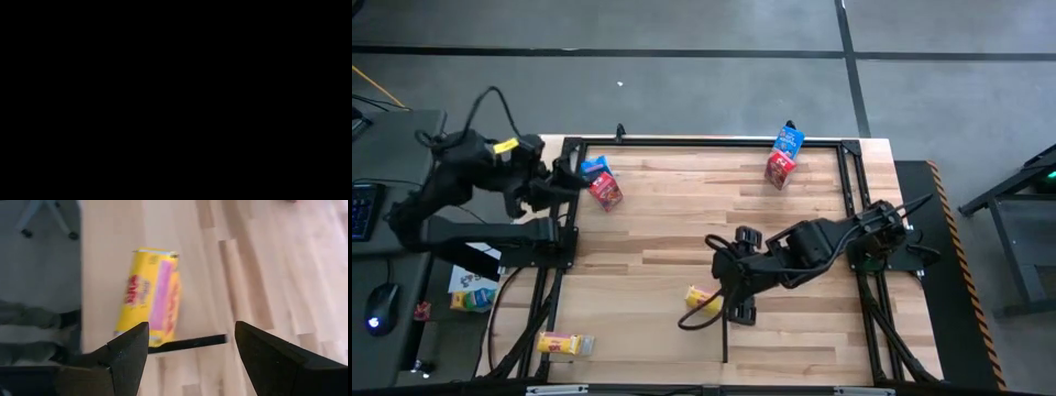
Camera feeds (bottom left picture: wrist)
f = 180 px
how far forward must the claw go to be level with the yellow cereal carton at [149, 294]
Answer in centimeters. 3.1 centimeters
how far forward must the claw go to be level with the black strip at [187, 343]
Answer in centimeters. 8.8 centimeters
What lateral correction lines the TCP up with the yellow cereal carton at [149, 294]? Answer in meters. 0.032 meters to the left
